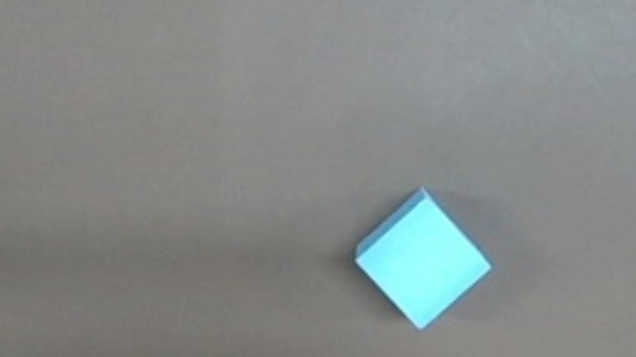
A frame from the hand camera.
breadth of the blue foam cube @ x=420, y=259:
60mm
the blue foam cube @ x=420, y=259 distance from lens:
591mm
